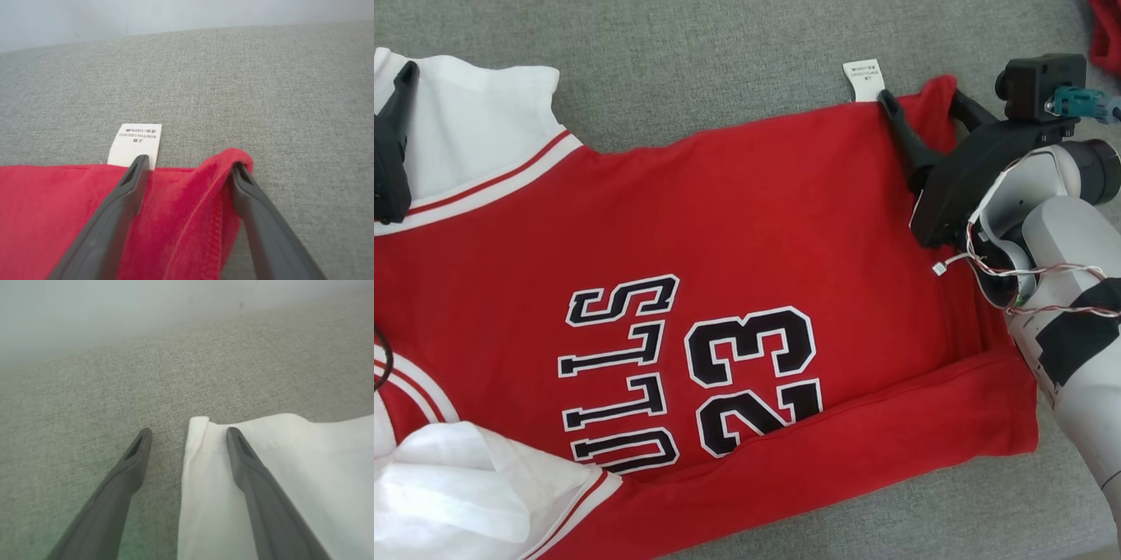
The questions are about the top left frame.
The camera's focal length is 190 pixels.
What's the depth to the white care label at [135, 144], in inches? 4.7 in
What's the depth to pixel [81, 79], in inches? 6.3 in
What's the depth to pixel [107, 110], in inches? 5.4 in
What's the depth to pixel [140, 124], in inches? 5.0 in
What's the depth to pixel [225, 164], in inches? 3.8 in
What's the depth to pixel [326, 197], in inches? 3.8 in
